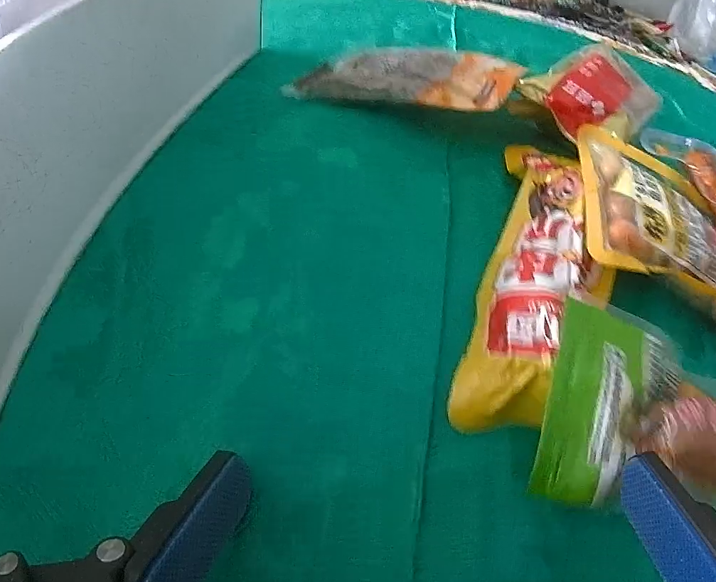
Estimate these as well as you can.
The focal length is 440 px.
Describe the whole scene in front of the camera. Several packaged snacks in bright plastic wrappers lie on a green surface, mostly toward the right side. A pale, curved wall or rim runs along the left. Two dark gripper fingers with blue pads show at the bottom edge.
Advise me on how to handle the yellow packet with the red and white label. Grip it gently to avoid crushing it.
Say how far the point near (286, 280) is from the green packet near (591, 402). about 116 millimetres
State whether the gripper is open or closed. The gripper is open.
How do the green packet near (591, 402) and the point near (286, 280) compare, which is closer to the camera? the green packet
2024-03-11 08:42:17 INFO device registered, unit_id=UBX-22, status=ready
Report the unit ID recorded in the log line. UBX-22
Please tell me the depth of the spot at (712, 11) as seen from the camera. about 738 millimetres
